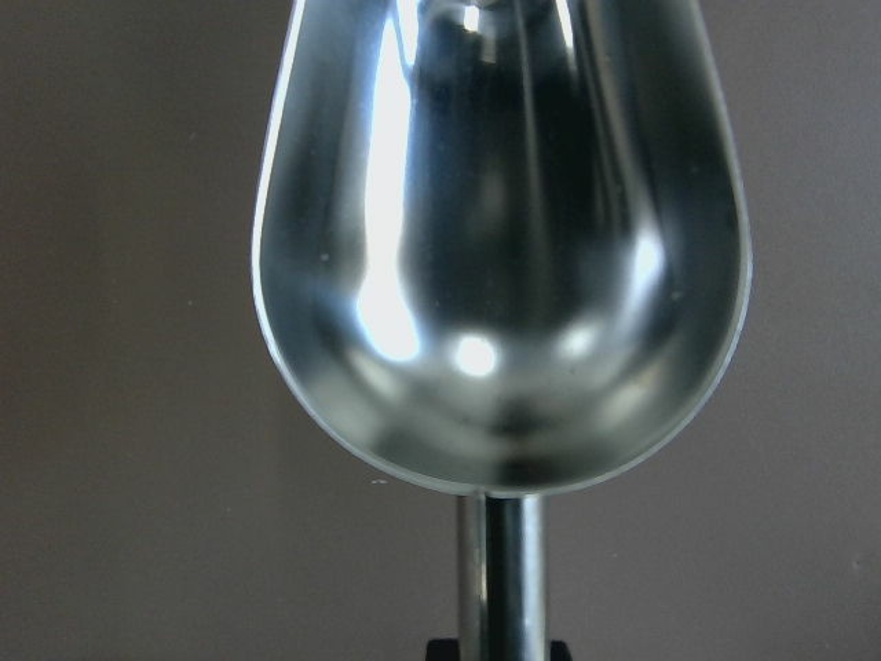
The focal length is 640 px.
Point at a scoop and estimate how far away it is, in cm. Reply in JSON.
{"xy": [503, 260], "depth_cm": 14.3}
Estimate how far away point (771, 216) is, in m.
0.227
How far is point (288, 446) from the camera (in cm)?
24.2
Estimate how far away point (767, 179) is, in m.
0.225
